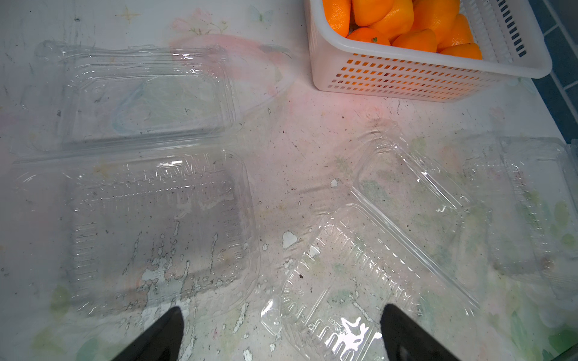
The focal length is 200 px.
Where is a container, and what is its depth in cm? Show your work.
Pixel: (127, 184)
Edge pixels: (126, 310), (135, 48)
Span in the image = √((135 − 126)² + (310 − 48)²) = 262 px
Actual span ≈ 30.8 cm
Distance = focal length × actual span ÷ span in the image = 200 × 30.8 ÷ 262 = 23.5 cm
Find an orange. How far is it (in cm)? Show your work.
Pixel: (418, 40)
Edge pixels: (399, 36), (436, 41)
Span in the image = √((436 − 399)² + (41 − 36)²) = 37 px
Actual span ≈ 5.2 cm
Distance = focal length × actual span ÷ span in the image = 200 × 5.2 ÷ 37 = 28.1 cm
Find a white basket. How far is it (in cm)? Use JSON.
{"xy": [352, 66], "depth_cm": 25.2}
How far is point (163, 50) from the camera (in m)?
0.284
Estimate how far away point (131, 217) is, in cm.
22.9
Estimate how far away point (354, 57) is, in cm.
23.3
